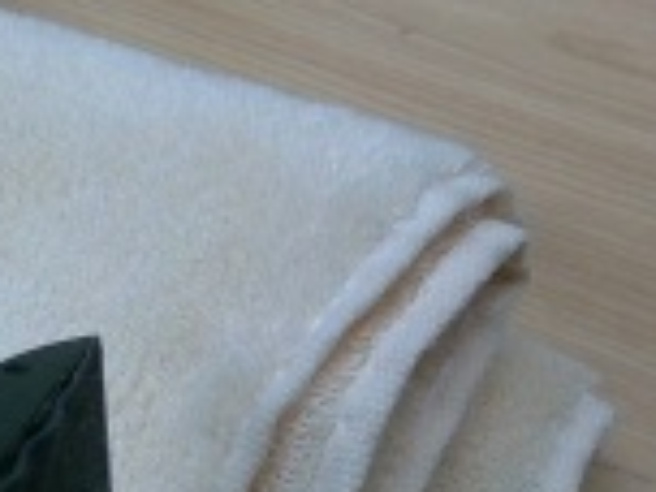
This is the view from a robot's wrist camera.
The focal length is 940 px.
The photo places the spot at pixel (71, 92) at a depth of 15.2 cm.
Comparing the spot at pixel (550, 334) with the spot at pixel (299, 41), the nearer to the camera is the spot at pixel (550, 334).
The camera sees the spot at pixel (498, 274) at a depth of 12.9 cm.
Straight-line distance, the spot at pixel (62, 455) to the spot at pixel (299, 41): 17.6 cm.
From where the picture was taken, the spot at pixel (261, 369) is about 11.9 cm away.
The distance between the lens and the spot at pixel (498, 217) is 13.0 cm.
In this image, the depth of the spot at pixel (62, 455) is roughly 8.1 cm.
